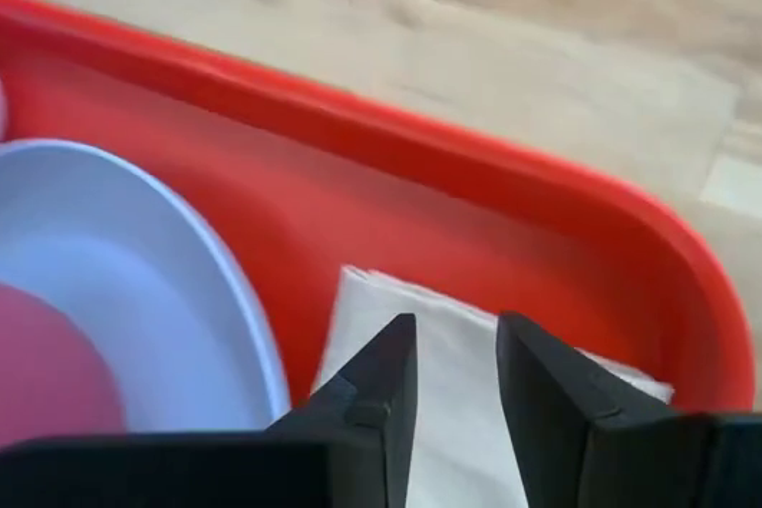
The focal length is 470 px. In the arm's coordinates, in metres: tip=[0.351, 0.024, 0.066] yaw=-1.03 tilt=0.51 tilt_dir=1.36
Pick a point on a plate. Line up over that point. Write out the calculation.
Plate: pixel (68, 227)
Going straight down, the gripper lands at: (510, 296)
Error right in the picture ≈ -0.217 m
Error up in the picture ≈ 0.027 m
Picture right, in the arm's axes = (cos(yaw), sin(yaw)) = (cos(-1.03), sin(-1.03)) = (0.515, -0.857)
Picture up, in the arm's axes = (-sin(yaw), cos(yaw)) = (0.857, 0.515)
Move = error right × picture right + error up × picture up = -0.217 × (0.515, -0.857) + 0.027 × (0.857, 0.515) = (-0.089, 0.200) m
New position = tip + move = (0.351, 0.024) + (-0.089, 0.200) = (0.262, 0.224) m
Length of the move = √((-0.089)² + 0.200²) = 0.219 m
Already lined up (within 0.02 m)? 0.219 ≥ 0.02, so no
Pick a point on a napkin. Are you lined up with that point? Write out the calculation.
Napkin: pixel (464, 474)
Going straight down, the gripper lands at: (510, 296)
Error right in the picture ≈ -0.014 m
Error up in the picture ≈ -0.066 m
Picture right, in the arm's axes = (cos(yaw), sin(yaw)) = (cos(-1.03), sin(-1.03)) = (0.515, -0.857)
Picture up, in the arm's axes = (-sin(yaw), cos(yaw)) = (0.857, 0.515)
Move = error right × picture right + error up × picture up = -0.014 × (0.515, -0.857) + (-0.066) × (0.857, 0.515) = (-0.064, -0.022) m
New position = tip + move = (0.351, 0.024) + (-0.064, -0.022) = (0.287, 0.002) m
Length of the move = √((-0.064)² + (-0.022)²) = 0.068 m
Lined up (within 0.02 m)? 0.068 ≥ 0.02, so no
